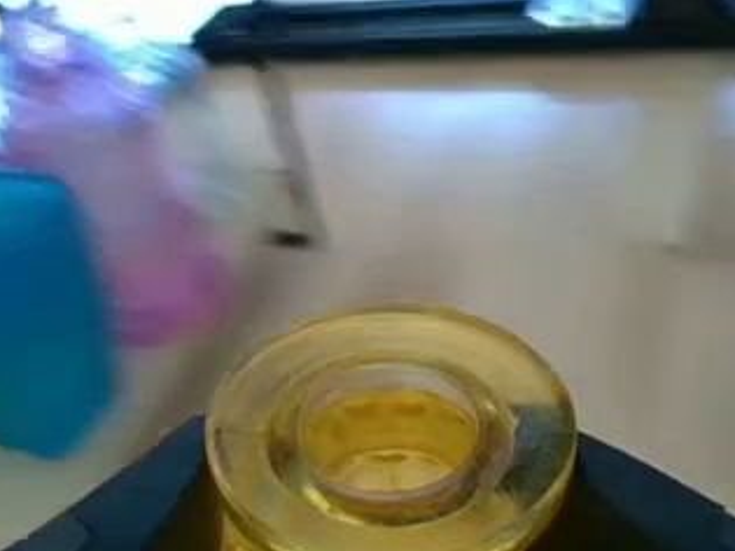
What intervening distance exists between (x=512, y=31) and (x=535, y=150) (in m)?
0.122

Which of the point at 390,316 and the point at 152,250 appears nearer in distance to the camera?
the point at 390,316

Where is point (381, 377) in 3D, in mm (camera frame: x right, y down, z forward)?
(2, 13, 99)

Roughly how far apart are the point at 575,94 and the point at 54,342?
0.352m

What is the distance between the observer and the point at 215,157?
1.179 feet

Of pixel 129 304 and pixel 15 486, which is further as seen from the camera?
pixel 129 304

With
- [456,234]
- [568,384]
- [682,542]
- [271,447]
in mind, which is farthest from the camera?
[456,234]

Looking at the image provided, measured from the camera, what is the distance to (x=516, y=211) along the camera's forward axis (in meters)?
0.399

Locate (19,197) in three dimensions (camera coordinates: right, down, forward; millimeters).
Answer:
(-106, -24, 223)

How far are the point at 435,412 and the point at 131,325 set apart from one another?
0.224m

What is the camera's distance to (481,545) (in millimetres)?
81

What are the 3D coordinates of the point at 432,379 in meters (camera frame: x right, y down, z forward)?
(0.008, 0.013, 0.098)

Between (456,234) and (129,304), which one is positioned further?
(456,234)

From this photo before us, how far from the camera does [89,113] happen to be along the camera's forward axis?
10.19 inches

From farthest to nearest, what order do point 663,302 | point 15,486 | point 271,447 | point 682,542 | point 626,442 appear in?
point 663,302, point 626,442, point 15,486, point 271,447, point 682,542

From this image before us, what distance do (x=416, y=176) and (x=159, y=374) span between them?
8.19 inches

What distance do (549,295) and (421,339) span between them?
25.6cm

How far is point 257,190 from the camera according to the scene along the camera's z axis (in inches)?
14.90

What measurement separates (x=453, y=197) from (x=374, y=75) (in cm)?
16.8

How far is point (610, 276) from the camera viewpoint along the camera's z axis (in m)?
0.350

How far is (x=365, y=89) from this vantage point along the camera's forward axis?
533mm

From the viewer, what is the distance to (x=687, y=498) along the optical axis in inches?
3.19

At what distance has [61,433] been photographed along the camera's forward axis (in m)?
0.259
